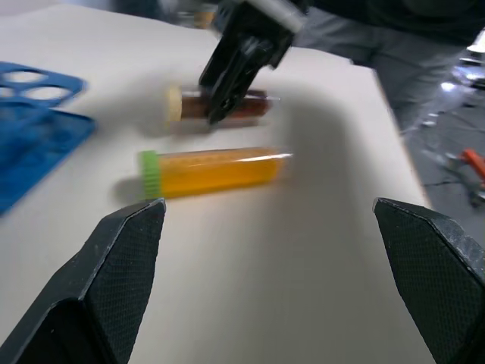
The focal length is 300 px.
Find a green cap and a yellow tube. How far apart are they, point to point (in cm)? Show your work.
Green cap: pixel (150, 166), depth ~ 19.9 cm
Yellow tube: pixel (179, 174), depth ~ 20.9 cm
Offset across the image ~ 1.8 cm
Depth offset = 20.9 - 19.9 = 1.0 cm
Total distance = sqrt(offset across the image**2 + depth offset**2) = sqrt(1.8**2 + 1.0**2) = 2.1 cm
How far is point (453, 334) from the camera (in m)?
0.064
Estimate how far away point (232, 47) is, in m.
0.240
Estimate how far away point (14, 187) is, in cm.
20.0
